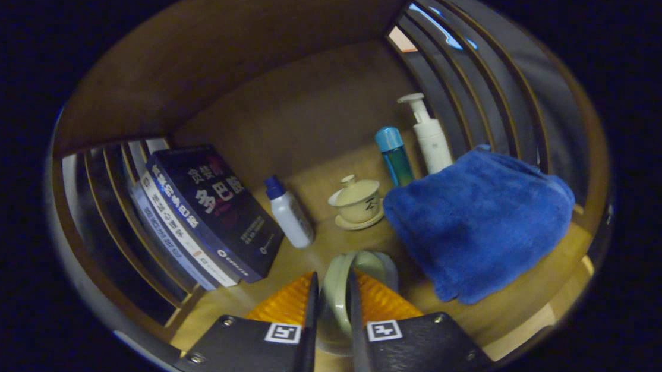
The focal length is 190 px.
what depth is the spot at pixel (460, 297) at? 9.1 centimeters.
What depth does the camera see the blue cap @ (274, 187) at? 28.4 centimeters.
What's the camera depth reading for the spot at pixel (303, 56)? 30.1 centimeters.
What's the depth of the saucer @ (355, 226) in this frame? 26.8 centimeters.
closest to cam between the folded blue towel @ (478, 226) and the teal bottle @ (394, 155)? The folded blue towel.
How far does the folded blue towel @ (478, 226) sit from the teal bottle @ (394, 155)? 17.5 centimeters.
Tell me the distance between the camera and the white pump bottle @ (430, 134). 26.0 centimeters.
